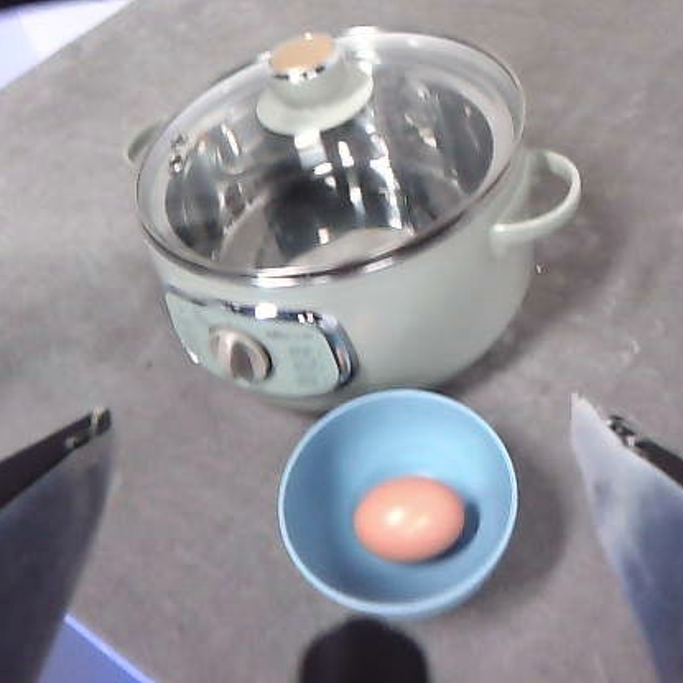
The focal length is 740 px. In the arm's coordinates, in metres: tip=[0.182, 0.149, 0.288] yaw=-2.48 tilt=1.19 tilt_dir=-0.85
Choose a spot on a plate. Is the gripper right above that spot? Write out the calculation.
Plate: pixel (306, 504)
Where the gripper would land: below the image
Offset right in the image ≈ -0.057 m
Offset up in the image ≈ 0.130 m
Image right, in the arm's axes = (cos(yaw), sin(yaw)) = (cos(-2.48), sin(-2.48)) = (-0.789, -0.614)
Image up, in the arm's axes = (-sin(yaw), cos(yaw)) = (0.614, -0.789)
Move = offset right × image right + offset up × image up = -0.057 × (-0.789, -0.614) + 0.130 × (0.614, -0.789) = (0.125, -0.068) m
Target = tip + move = (0.182, 0.149) + (0.125, -0.068) = (0.307, 0.081) m
Length of the move = √(0.125² + (-0.068)²) = 0.142 m
Lined up (within 0.02 m)? 0.142 ≥ 0.02, so no
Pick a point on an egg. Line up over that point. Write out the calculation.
Egg: pixel (408, 517)
Where the gripper would land: below the image
Offset right in the image ≈ -0.004 m
Offset up in the image ≈ 0.116 m
Image right, in the arm's axes = (cos(yaw), sin(yaw)) = (cos(-2.48), sin(-2.48)) = (-0.789, -0.614)
Image up, in the arm's axes = (-sin(yaw), cos(yaw)) = (0.614, -0.789)
Move = offset right × image right + offset up × image up = -0.004 × (-0.789, -0.614) + 0.116 × (0.614, -0.789) = (0.074, -0.089) m
Target = tip + move = (0.182, 0.149) + (0.074, -0.089) = (0.256, 0.060) m
Length of the move = √(0.074² + (-0.089)²) = 0.116 m
Already lined up (within 0.02 m)? 0.116 ≥ 0.02, so no
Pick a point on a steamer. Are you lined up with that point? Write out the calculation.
Steamer: pixel (422, 288)
Where the gripper would land: below the image
Offset right in the image ≈ 0.014 m
Offset up in the image ≈ 0.204 m
Image right, in the arm's axes = (cos(yaw), sin(yaw)) = (cos(-2.48), sin(-2.48)) = (-0.789, -0.614)
Image up, in the arm's axes = (-sin(yaw), cos(yaw)) = (0.614, -0.789)
Move = offset right × image right + offset up × image up = 0.014 × (-0.789, -0.614) + 0.204 × (0.614, -0.789) = (0.114, -0.170) m
Target = tip + move = (0.182, 0.149) + (0.114, -0.170) = (0.296, -0.021) m
Length of the move = √(0.114² + (-0.170)²) = 0.205 m
Lined up (within 0.02 m)? 0.205 ≥ 0.02, so no
